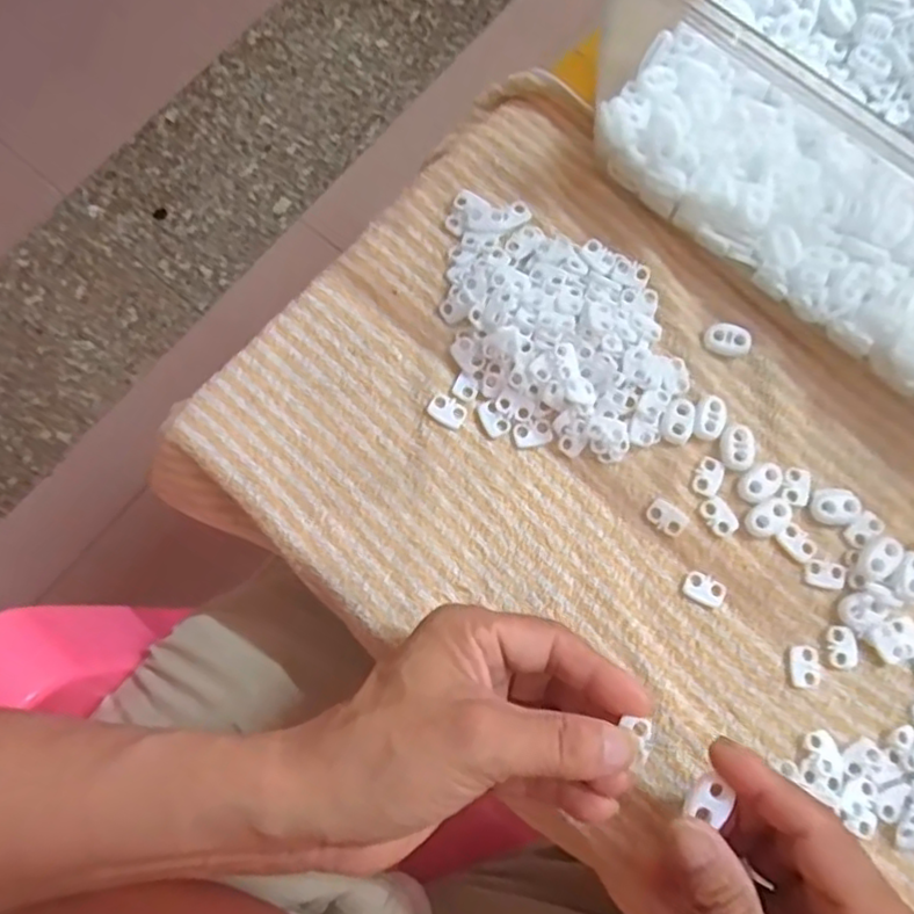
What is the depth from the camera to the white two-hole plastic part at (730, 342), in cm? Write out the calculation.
Edges: (702, 340), (752, 340)
Actual size parallel to the image plane ~ 2.5 cm
Apparent size = 752 - 702 = 50 px
Focal length ~ 730 px
Depth = focal length * actual size / apparent size = 730 * 2.5 / 50 = 36.5 cm
